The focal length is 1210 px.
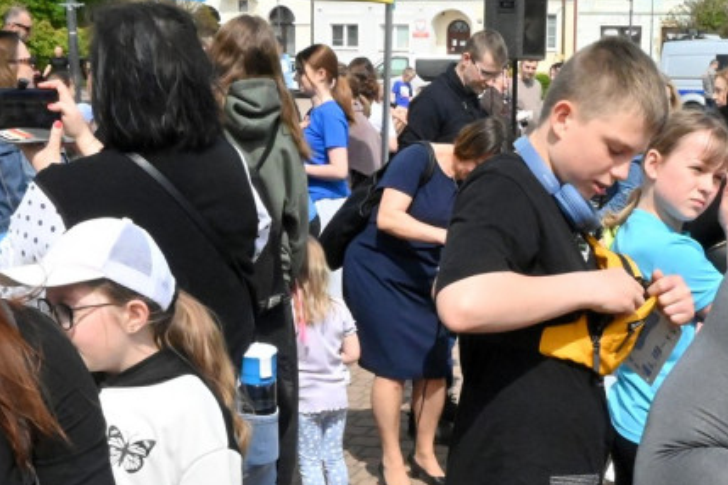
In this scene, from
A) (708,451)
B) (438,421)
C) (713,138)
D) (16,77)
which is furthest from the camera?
(438,421)

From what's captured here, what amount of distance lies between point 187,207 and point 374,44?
214 ft

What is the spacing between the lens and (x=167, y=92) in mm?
3224

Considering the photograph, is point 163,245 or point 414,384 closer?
point 163,245

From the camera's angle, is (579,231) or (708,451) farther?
(579,231)

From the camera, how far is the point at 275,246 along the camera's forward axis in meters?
3.95

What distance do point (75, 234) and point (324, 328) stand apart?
2993mm

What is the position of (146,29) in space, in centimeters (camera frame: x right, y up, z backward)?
(-54, 53, -316)

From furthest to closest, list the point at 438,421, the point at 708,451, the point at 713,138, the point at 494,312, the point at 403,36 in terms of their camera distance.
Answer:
the point at 403,36 > the point at 438,421 > the point at 713,138 > the point at 494,312 > the point at 708,451

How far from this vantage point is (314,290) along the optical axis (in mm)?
5215

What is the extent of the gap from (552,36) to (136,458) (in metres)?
61.1

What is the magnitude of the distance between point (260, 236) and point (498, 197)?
4.28 ft

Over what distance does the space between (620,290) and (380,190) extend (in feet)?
11.0

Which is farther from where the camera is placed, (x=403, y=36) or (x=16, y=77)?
(x=403, y=36)

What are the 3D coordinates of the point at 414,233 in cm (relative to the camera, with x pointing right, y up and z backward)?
(24, 4, -554)

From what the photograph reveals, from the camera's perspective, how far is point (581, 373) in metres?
2.47

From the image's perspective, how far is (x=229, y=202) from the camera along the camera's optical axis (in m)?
3.38

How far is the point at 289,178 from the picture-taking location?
4.36 meters

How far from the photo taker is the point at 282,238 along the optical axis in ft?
13.6

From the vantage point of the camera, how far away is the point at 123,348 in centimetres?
258

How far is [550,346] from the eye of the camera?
243 cm

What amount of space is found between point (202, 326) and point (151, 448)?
1.02 feet

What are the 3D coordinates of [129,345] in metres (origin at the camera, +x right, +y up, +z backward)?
(-0.49, -0.22, -2.59)
